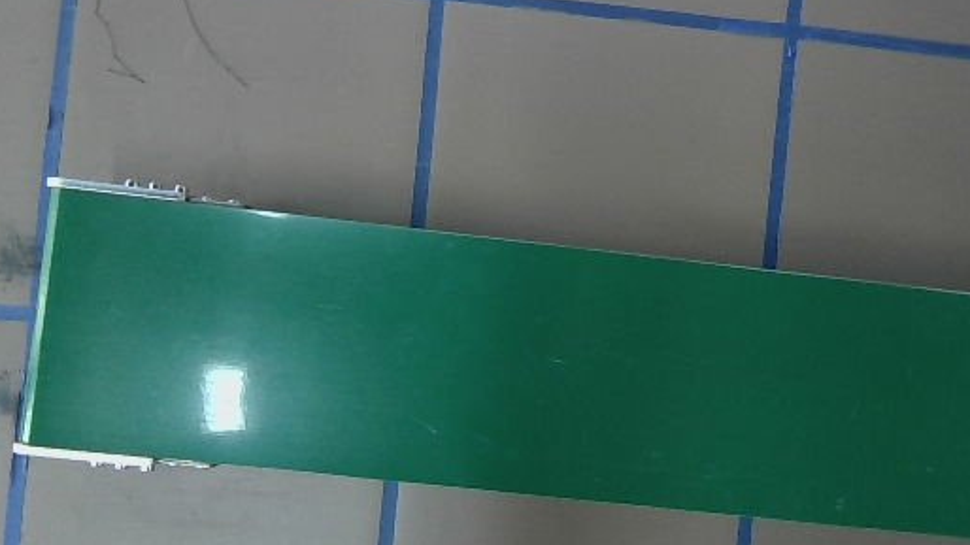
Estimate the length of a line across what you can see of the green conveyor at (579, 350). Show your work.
Real size ≈ 14.6 cm
Opposite edges: (562, 497), (592, 252)
Size in pixels = √((592 - 562)² + (497 - 252)²) = 247 px
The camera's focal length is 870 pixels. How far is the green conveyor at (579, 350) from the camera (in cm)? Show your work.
Distance = focal length · real size / size in pixels = 870 · 14.6 / 247 = 51.4 cm
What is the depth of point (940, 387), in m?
0.53
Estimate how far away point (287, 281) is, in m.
0.51
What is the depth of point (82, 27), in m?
0.58
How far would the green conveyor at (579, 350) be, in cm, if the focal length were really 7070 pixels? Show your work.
Distance = focal length · real size / size in pixels = 7070 · 14.6 / 247 = 417.9 cm
